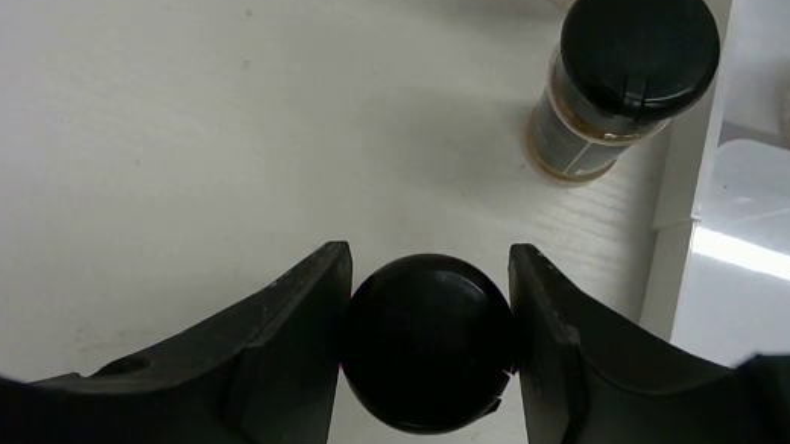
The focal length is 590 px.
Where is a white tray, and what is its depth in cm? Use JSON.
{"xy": [699, 169], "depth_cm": 20.7}
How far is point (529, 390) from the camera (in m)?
0.114
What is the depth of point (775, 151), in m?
0.210
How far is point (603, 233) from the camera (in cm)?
24.6
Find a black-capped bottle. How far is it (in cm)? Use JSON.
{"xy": [429, 352], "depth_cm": 12.8}
